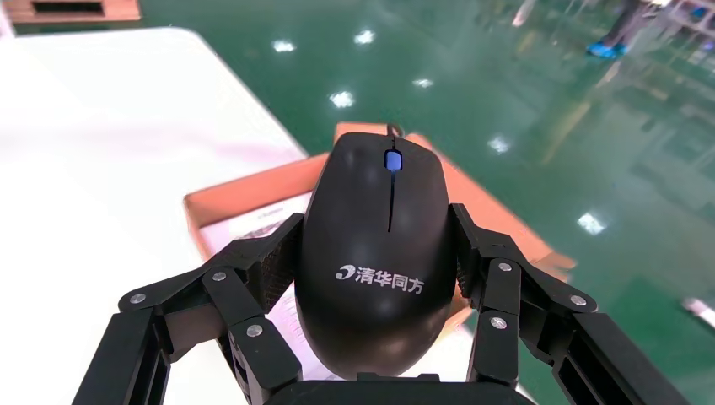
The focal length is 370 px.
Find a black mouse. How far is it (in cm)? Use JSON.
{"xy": [376, 273], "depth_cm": 12.0}
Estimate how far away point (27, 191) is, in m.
0.380
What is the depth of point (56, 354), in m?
0.289
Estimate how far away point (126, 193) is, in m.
0.411
